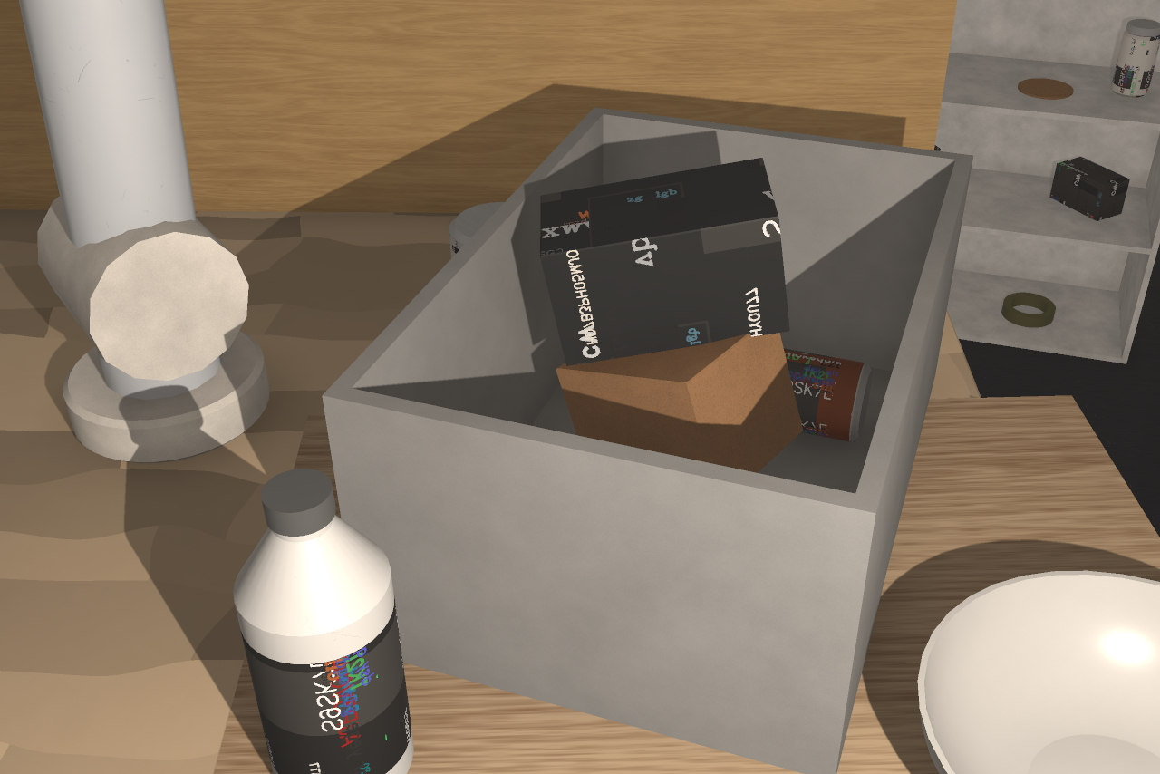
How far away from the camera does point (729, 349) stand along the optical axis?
2.340 feet

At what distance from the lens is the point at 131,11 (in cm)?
71.0

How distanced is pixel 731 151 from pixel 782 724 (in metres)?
0.411

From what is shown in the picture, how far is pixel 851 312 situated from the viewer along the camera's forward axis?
0.893 meters

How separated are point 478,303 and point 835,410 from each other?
244 millimetres

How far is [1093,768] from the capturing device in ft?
2.015

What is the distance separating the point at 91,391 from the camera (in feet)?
2.768

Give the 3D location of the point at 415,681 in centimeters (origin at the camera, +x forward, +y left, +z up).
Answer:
(67.2, 8.8, -15.7)

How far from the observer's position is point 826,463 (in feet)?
2.686

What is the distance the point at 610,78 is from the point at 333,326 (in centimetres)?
31.5

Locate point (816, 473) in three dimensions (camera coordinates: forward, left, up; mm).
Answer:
(810, -152, -56)

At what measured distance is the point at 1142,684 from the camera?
0.642 meters

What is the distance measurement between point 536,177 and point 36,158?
0.569 m

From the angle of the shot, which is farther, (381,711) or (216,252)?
(216,252)

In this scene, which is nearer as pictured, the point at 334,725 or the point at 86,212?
the point at 334,725

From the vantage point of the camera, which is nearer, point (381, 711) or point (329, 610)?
point (329, 610)

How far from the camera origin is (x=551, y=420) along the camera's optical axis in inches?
33.98
